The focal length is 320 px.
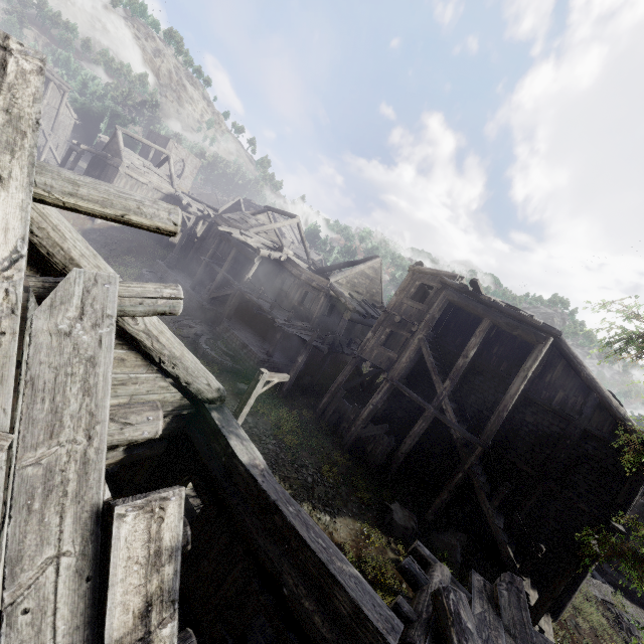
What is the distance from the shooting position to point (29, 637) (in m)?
1.50

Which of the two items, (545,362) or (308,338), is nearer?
(545,362)

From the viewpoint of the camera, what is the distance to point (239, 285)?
835 inches

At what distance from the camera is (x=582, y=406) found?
13.8 m

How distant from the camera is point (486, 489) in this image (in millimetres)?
13234

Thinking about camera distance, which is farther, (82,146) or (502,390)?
(82,146)

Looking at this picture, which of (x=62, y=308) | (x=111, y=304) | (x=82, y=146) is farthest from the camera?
(x=82, y=146)

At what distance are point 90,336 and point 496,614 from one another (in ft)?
22.9

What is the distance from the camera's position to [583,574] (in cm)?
1271

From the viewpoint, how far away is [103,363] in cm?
184

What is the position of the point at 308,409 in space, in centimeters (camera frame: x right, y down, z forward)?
(-76, 487, 1800)

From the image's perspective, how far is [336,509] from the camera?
12586mm

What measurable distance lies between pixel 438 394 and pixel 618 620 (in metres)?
14.8

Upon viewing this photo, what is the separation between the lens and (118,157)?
29.9 metres

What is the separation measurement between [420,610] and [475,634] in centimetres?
83

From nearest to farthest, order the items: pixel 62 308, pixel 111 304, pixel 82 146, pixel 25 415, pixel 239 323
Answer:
pixel 25 415 < pixel 62 308 < pixel 111 304 < pixel 239 323 < pixel 82 146

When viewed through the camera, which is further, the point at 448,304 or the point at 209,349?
the point at 209,349

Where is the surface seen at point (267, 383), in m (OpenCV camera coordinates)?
(-1.80, 2.03, 10.57)

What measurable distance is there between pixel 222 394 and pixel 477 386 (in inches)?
558

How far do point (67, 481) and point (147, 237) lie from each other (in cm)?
3480

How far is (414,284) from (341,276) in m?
5.66

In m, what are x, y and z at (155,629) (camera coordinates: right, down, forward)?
(-0.93, 1.72, 1.80)

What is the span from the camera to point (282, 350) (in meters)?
21.3
